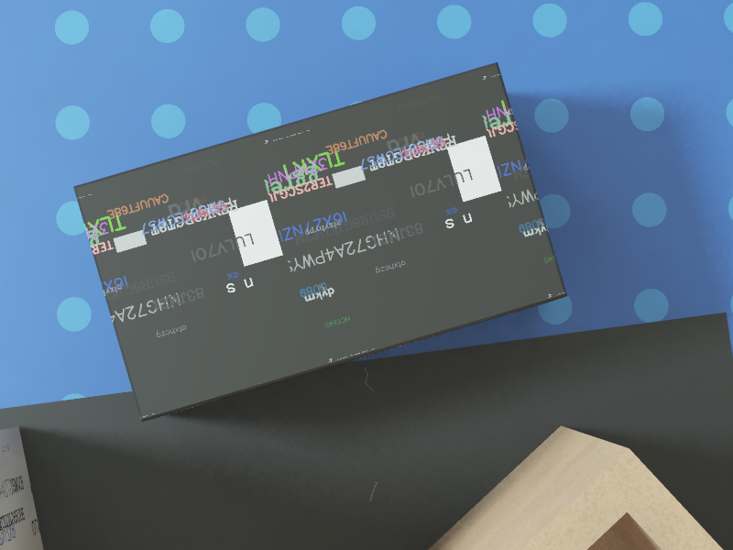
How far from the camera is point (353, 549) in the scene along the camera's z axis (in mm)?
650

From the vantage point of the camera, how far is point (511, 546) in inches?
19.59

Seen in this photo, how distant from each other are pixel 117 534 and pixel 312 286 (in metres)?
0.12

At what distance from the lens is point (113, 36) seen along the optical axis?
65.8cm

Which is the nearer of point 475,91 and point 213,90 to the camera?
point 475,91

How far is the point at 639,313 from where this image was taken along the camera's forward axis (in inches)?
25.73

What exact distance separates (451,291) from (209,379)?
0.250 feet

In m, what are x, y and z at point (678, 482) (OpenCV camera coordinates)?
(0.102, 0.068, 0.651)

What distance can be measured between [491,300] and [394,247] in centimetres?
3.3

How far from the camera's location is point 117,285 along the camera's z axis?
58.7 cm

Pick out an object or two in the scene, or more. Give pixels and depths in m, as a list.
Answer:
- box (320, 242): 0.587 m

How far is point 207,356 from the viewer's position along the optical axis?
1.922ft

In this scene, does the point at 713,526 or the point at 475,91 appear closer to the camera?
the point at 475,91

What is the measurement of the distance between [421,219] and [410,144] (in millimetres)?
23

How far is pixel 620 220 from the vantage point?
2.148 feet

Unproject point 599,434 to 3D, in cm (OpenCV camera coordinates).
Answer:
(7.7, 5.2, 65.1)

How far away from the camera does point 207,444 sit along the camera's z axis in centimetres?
65.1
